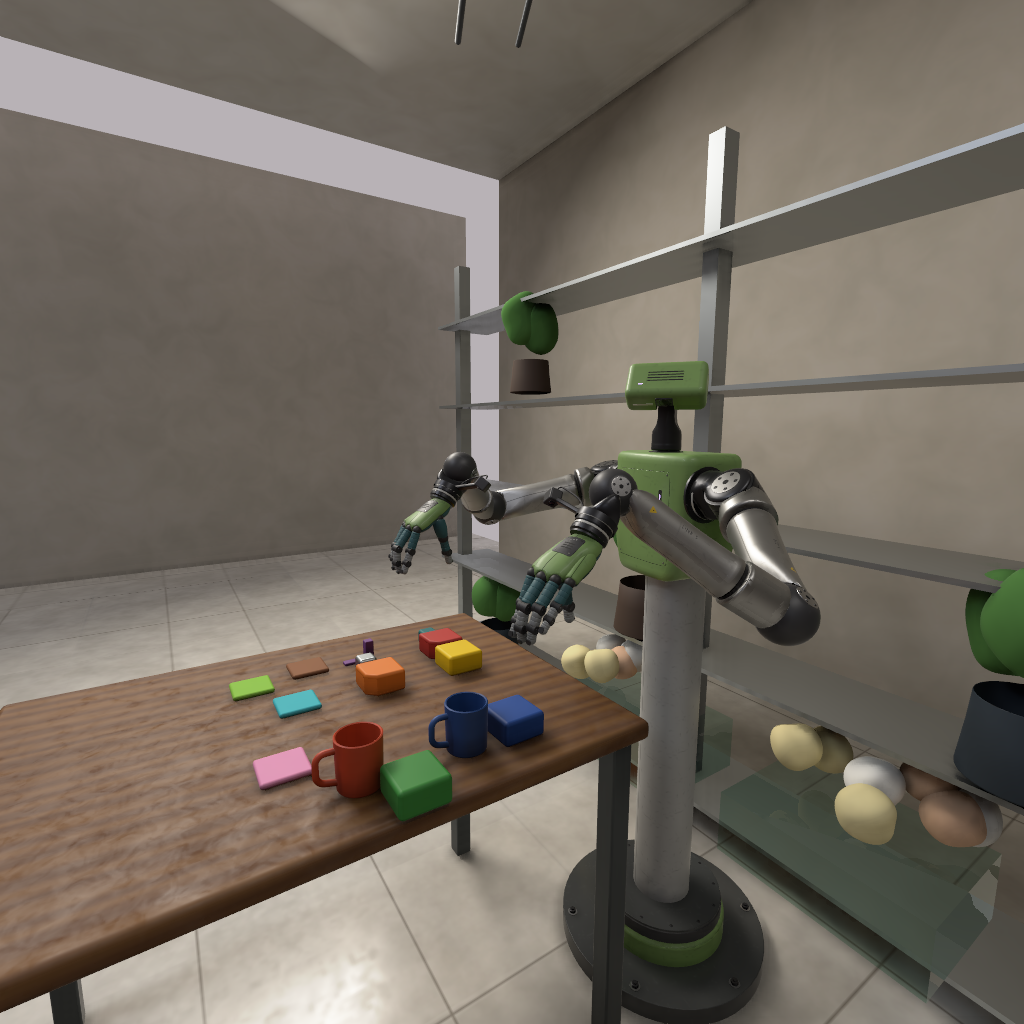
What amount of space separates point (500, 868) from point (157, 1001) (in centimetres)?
92.6

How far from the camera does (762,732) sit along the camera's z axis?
2.543m

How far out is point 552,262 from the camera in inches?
191.42

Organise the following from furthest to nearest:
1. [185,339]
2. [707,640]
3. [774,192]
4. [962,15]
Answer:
[185,339]
[774,192]
[962,15]
[707,640]

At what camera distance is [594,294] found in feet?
7.678

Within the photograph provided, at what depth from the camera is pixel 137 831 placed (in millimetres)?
806

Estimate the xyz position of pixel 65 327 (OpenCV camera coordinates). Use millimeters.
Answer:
(-3870, -1599, 4771)

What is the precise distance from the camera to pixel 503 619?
299.4 cm

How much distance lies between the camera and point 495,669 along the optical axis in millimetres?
1352

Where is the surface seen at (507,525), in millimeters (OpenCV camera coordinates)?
(-48, 143, 5838)

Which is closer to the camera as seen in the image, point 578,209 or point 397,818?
point 397,818

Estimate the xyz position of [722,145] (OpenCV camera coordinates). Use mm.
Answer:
(648, -1128, 1694)

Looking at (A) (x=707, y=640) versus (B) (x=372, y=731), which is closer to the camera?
(B) (x=372, y=731)

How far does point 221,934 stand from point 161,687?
0.814m

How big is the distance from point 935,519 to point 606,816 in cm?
241.4

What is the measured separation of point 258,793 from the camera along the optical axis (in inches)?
35.08

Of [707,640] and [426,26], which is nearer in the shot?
[707,640]

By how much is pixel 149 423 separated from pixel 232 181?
2.461 metres

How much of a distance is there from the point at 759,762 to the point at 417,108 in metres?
4.914

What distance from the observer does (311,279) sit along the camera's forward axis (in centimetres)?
579.6

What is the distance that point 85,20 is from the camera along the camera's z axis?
10.933 ft

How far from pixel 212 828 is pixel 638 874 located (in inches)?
46.14

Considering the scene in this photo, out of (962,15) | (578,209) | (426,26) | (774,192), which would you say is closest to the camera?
(962,15)
